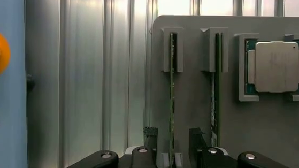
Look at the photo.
Input: Taking depth into account, what's the distance between the ram at pixel (171, 76) and the bench at pixel (90, 71)?
Output: Just about 7.9 cm.
Input: Say the depth of the bench at pixel (90, 71).
Output: 19.4 cm or so.
Input: Would you mind estimating how wide the square silver processor chip at pixel (276, 67) is?
Output: That'd be about 3.8 cm.
Input: From where this photo was taken, how far away is the ram at pixel (171, 76)?
Output: 16.5 cm or so.
Input: Find the distance between the square silver processor chip at pixel (276, 67) and the camera.
Output: Roughly 17.6 cm.
